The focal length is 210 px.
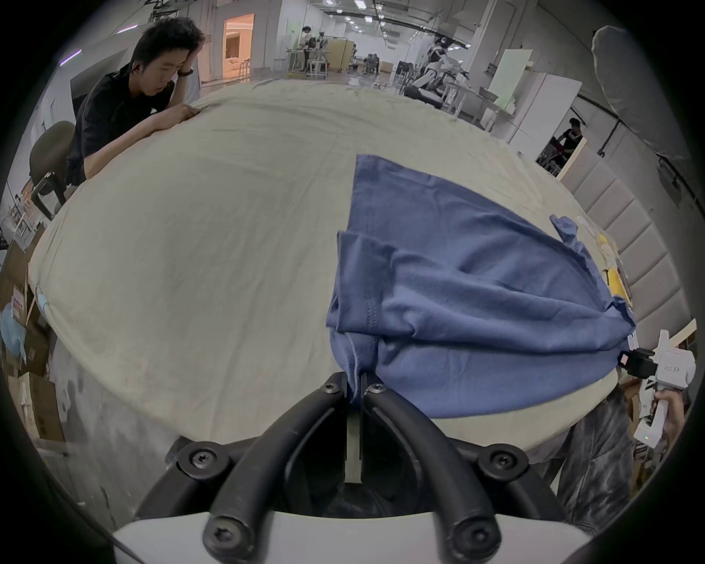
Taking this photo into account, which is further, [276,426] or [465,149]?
[465,149]

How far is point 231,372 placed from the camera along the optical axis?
105mm

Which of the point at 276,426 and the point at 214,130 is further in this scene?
the point at 214,130

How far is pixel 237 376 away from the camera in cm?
10.5

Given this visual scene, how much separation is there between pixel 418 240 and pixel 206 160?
0.278m

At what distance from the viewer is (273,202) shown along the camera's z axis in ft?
0.567

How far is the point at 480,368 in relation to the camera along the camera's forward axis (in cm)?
13.4

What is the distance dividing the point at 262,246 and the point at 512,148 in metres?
3.887

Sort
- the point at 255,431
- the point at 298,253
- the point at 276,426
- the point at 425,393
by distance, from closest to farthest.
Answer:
the point at 276,426 → the point at 255,431 → the point at 425,393 → the point at 298,253

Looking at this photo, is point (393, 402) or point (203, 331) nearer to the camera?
point (393, 402)

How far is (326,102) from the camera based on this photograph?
0.389 metres

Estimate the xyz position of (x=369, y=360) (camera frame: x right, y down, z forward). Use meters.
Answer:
(0.010, 0.046, 0.119)

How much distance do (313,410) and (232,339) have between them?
75 millimetres

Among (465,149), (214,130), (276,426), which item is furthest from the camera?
(465,149)

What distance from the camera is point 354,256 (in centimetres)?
14.8

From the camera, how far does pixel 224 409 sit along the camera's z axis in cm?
9.3

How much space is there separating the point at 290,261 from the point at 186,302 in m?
0.084

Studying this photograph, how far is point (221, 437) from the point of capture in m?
0.084

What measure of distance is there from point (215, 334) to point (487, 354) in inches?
7.86

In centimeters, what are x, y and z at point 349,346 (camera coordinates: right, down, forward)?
(-0.2, 3.8, 12.2)

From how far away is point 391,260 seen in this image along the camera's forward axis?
15.6cm

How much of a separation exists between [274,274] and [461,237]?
174 millimetres

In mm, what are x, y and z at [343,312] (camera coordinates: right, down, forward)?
(-6, 18, 129)
